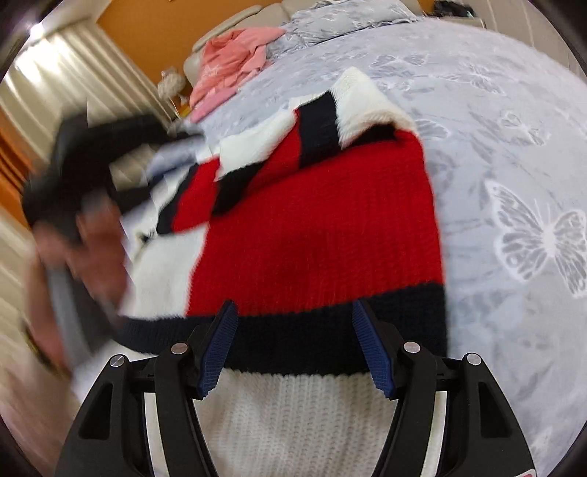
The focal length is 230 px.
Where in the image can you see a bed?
(495, 147)

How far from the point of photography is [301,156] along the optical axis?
0.686 feet

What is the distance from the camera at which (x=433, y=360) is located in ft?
0.20

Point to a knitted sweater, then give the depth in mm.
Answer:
(312,228), 165 mm

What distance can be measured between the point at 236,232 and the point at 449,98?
0.29 meters

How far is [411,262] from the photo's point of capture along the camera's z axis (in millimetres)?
118

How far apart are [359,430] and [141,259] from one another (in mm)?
373

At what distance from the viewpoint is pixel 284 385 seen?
0.12 metres

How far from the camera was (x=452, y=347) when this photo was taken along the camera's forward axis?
0.09 meters

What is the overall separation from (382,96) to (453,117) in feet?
0.26

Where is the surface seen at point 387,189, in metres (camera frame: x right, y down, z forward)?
(0.067, -0.042, 0.151)

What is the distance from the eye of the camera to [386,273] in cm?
12.2

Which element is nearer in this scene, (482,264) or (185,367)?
(185,367)

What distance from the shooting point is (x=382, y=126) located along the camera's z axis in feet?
0.58

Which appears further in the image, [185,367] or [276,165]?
[276,165]

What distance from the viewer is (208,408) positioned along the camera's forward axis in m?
0.13

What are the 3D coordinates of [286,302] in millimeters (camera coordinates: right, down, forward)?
(-5, 36, 146)

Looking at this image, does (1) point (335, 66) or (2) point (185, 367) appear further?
(1) point (335, 66)

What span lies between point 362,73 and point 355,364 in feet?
1.09
